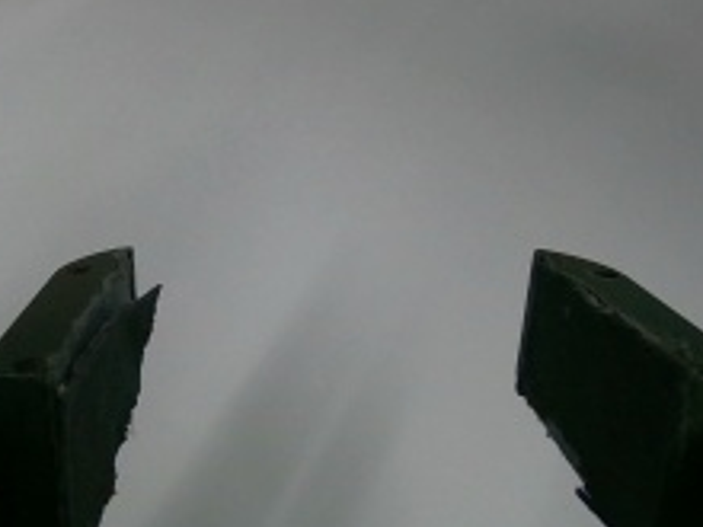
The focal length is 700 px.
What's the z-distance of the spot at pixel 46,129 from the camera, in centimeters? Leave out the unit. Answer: 22.0
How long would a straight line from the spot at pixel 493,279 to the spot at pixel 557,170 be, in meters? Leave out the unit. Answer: 0.057
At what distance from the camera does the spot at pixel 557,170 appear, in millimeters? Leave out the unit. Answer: 259
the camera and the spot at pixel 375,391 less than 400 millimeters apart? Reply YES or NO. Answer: YES
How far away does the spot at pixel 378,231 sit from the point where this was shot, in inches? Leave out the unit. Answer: 9.0
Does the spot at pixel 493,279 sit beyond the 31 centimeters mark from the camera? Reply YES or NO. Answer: NO
